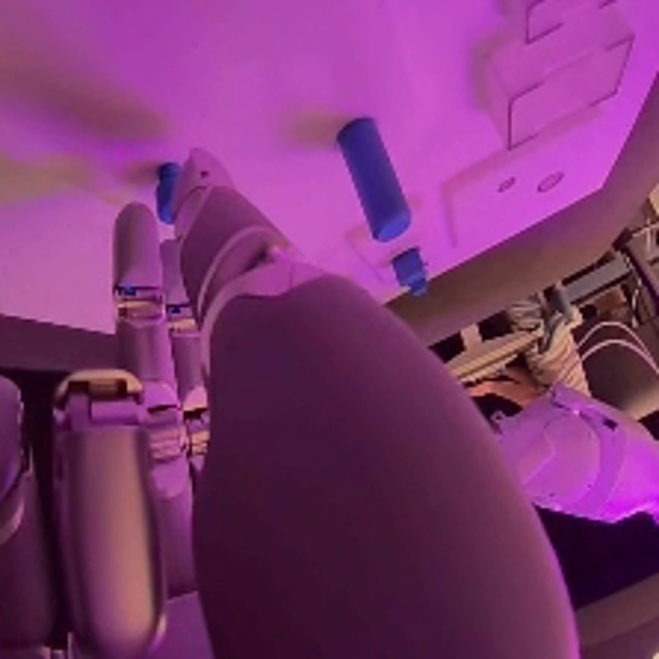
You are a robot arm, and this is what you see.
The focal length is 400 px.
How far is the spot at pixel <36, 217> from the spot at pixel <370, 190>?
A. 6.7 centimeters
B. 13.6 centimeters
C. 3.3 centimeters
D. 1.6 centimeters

B

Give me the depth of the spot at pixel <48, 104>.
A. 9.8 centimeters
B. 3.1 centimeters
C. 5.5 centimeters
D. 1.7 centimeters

A

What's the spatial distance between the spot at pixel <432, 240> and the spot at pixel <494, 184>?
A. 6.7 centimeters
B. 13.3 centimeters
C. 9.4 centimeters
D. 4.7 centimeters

A

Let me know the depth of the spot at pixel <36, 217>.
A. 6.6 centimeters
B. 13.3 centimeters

B

